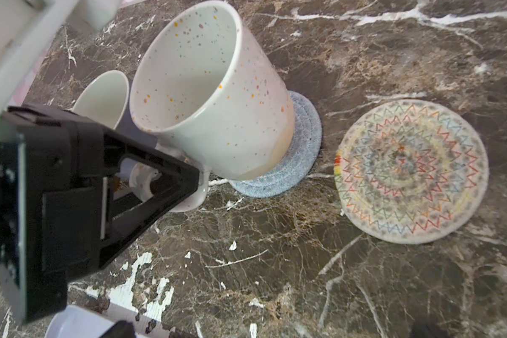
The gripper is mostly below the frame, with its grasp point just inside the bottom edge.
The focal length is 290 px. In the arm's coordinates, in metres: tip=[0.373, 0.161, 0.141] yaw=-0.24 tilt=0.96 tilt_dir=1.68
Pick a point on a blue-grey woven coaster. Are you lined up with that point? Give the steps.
Blue-grey woven coaster: pixel (291, 170)
Spot straight below the gripper: (349, 318)
Offset right in the image: about -0.037 m
Offset up in the image: about 0.112 m
Image right, in the arm's axes = (cos(yaw), sin(yaw)) = (cos(-0.24), sin(-0.24)) = (0.971, -0.238)
Image up, in the arm's axes = (-sin(yaw), cos(yaw)) = (0.238, 0.971)
Move = offset right * image right + offset up * image up = -0.037 * (0.971, -0.238) + 0.112 * (0.238, 0.971) = (-0.009, 0.118) m
New position = tip + move = (0.373, 0.161) + (-0.009, 0.118) = (0.364, 0.279) m
Length of the move = sqrt((-0.009)^2 + 0.118^2) = 0.118 m
Lined up (within 0.02 m)? 0.118 >= 0.02, so no
